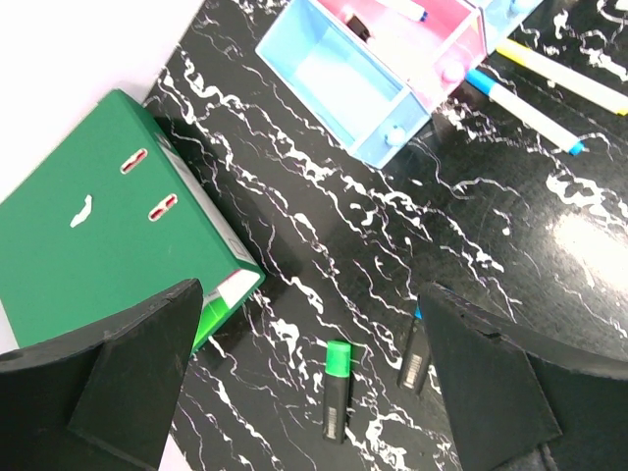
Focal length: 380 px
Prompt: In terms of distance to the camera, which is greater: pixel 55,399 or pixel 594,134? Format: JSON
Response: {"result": "pixel 594,134"}

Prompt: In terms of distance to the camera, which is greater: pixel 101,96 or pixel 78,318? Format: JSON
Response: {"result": "pixel 101,96"}

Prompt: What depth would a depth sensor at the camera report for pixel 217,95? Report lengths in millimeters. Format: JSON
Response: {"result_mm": 514}

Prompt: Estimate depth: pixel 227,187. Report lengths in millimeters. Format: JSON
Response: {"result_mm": 497}

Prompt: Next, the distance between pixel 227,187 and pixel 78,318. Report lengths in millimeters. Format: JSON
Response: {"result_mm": 230}

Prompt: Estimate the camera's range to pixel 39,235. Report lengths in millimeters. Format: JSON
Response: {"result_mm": 481}

